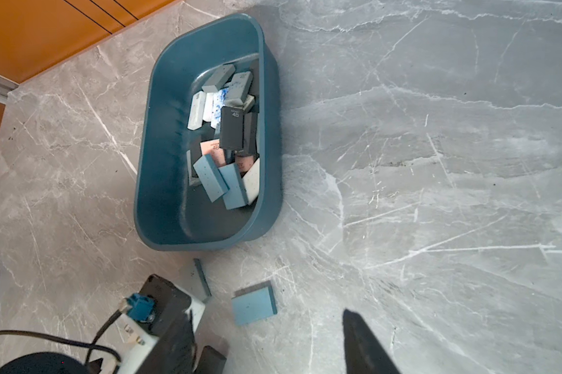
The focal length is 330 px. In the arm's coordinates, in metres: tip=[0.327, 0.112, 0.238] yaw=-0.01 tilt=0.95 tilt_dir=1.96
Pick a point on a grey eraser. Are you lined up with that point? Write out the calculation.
Grey eraser: pixel (216, 81)
Where the gripper would land, going straight down: (395, 302)
Offset right in the picture ≈ -0.178 m
Offset up in the picture ≈ 0.234 m
Picture right, in the arm's axes = (cos(yaw), sin(yaw)) = (cos(-0.01), sin(-0.01)) = (1.000, -0.010)
Picture up, in the arm's axes = (-sin(yaw), cos(yaw)) = (0.010, 1.000)
Move = offset right × picture right + offset up × picture up = -0.178 × (1.000, -0.010) + 0.234 × (0.010, 1.000) = (-0.176, 0.236) m
New position = tip + move = (0.327, 0.112) + (-0.176, 0.236) = (0.151, 0.348) m
Distance to move = √((-0.176)² + 0.236²) = 0.294 m
Lined up (within 0.02 m)? 0.294 ≥ 0.02, so no
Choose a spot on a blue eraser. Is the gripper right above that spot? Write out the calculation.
Blue eraser: pixel (253, 306)
Where the gripper would land, going straight down: (395, 302)
Offset right in the picture ≈ -0.133 m
Offset up in the picture ≈ -0.006 m
Picture right, in the arm's axes = (cos(yaw), sin(yaw)) = (cos(-0.01), sin(-0.01)) = (1.000, -0.010)
Picture up, in the arm's axes = (-sin(yaw), cos(yaw)) = (0.010, 1.000)
Move = offset right × picture right + offset up × picture up = -0.133 × (1.000, -0.010) + (-0.006) × (0.010, 1.000) = (-0.133, -0.005) m
New position = tip + move = (0.327, 0.112) + (-0.133, -0.005) = (0.194, 0.107) m
Distance to move = √((-0.133)² + (-0.005)²) = 0.133 m
Lined up (within 0.02 m)? 0.133 ≥ 0.02, so no
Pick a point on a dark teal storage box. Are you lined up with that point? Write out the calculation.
Dark teal storage box: pixel (180, 222)
Where the gripper would land, going straight down: (395, 302)
Offset right in the picture ≈ -0.236 m
Offset up in the picture ≈ 0.078 m
Picture right, in the arm's axes = (cos(yaw), sin(yaw)) = (cos(-0.01), sin(-0.01)) = (1.000, -0.010)
Picture up, in the arm's axes = (-sin(yaw), cos(yaw)) = (0.010, 1.000)
Move = offset right × picture right + offset up × picture up = -0.236 × (1.000, -0.010) + 0.078 × (0.010, 1.000) = (-0.235, 0.080) m
New position = tip + move = (0.327, 0.112) + (-0.235, 0.080) = (0.092, 0.192) m
Distance to move = √((-0.235)² + 0.080²) = 0.248 m
Lined up (within 0.02 m)? 0.248 ≥ 0.02, so no
